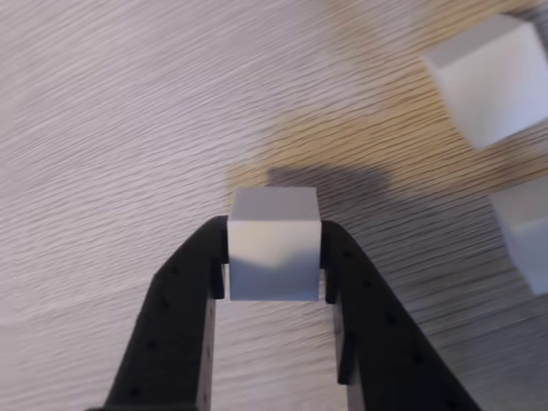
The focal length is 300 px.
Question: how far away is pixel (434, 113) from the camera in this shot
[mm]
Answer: 116 mm

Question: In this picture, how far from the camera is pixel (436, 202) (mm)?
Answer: 121 mm

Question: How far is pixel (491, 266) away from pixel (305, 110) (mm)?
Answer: 100 mm

